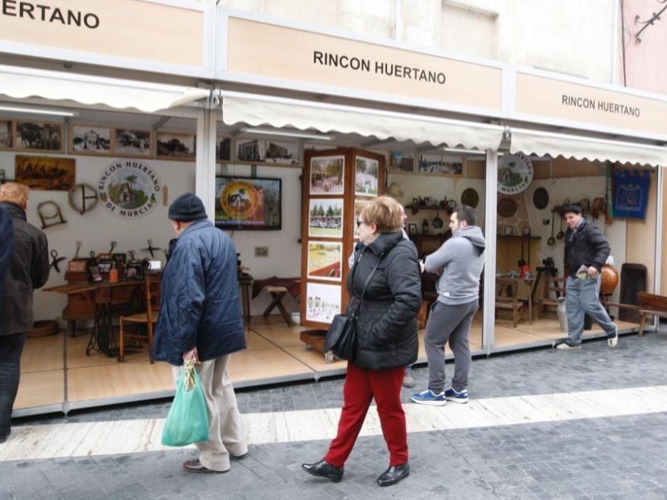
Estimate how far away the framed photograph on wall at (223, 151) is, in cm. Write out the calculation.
Edges: (224, 137), (223, 161)
Actual size ≈ 36.5 cm
Size in the image = sqrt((224 - 223)^2 + (161 - 137)^2) = 24 px
Focal length ≈ 600 px
Depth = focal length * actual size / size in the image = 600 * 36.5 / 24 = 912.5 cm
